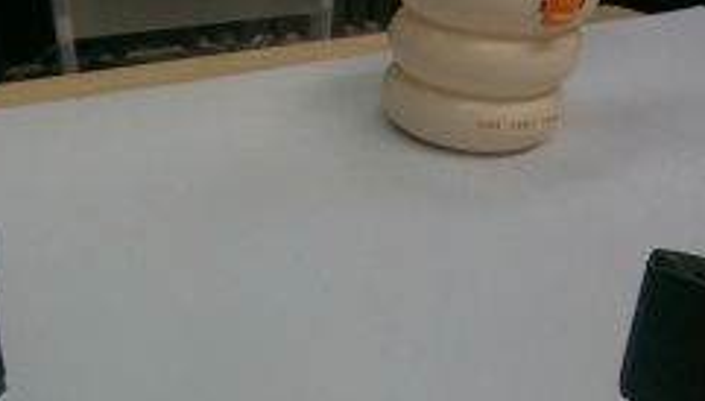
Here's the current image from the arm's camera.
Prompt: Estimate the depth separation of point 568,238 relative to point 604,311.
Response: 1.7in

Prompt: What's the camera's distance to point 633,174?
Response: 14.3in

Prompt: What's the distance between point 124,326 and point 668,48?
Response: 19.7in

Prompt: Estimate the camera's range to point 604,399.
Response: 8.7in

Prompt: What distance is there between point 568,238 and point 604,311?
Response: 2.0in

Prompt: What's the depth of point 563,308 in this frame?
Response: 10.2in

